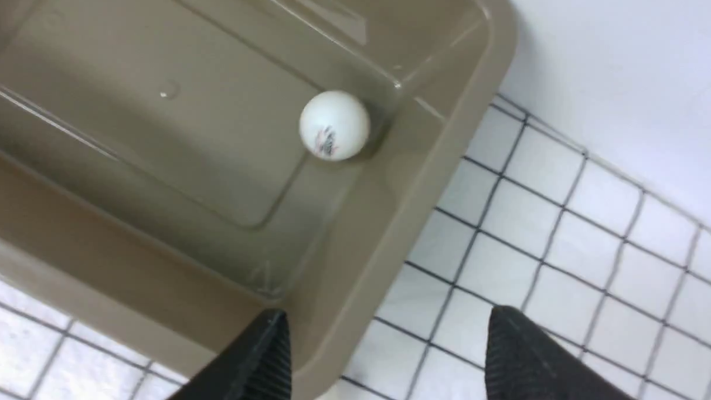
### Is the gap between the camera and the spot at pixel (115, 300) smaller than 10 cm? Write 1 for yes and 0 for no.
0

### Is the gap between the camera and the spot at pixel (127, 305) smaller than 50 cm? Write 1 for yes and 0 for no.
1

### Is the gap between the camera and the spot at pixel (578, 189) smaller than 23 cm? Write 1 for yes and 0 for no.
0

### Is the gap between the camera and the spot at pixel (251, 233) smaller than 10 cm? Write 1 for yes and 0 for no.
0

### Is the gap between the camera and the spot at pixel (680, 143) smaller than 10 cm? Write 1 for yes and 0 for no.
0

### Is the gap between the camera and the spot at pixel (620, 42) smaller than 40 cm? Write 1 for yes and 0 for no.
1

